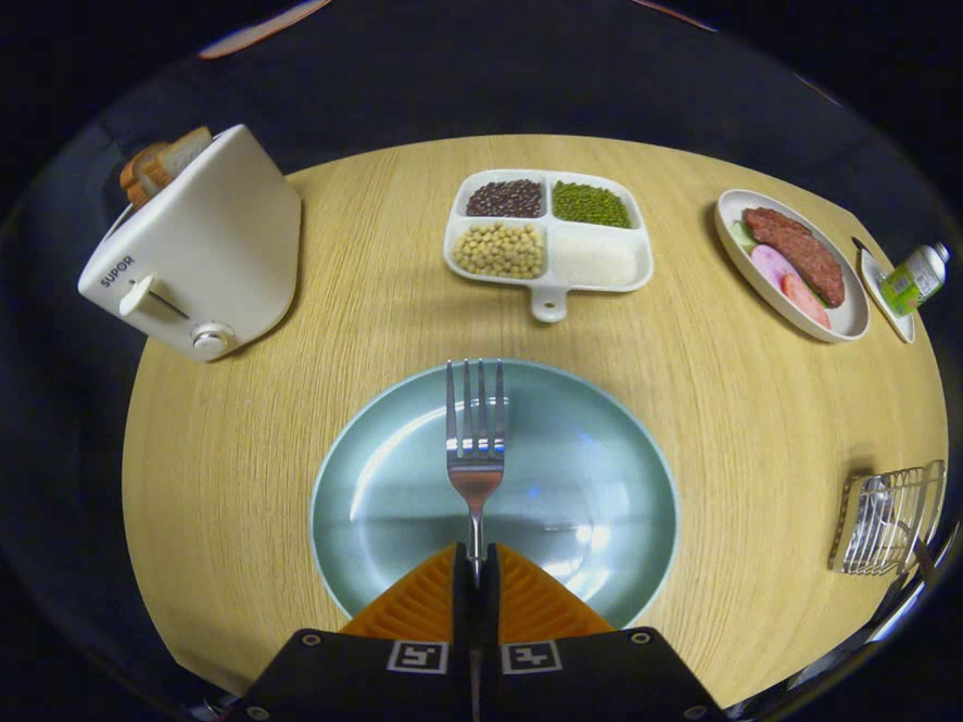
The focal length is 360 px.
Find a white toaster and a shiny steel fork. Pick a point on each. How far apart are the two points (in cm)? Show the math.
White toaster: at (206, 302), depth ≈ 18.1 cm
Shiny steel fork: at (472, 446), depth ≈ 15.4 cm
Gap across the image ≈ 21.0 cm
Depth gap = 18.1 − 15.4 = 2.7 cm
Distance = √(gap across the image² + depth gap²) = √(21.0² + 2.7²) = 21.2 cm
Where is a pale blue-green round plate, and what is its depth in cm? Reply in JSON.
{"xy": [583, 503], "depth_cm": 19.8}
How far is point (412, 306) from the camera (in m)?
0.256
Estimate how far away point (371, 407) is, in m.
0.198
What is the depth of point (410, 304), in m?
0.257
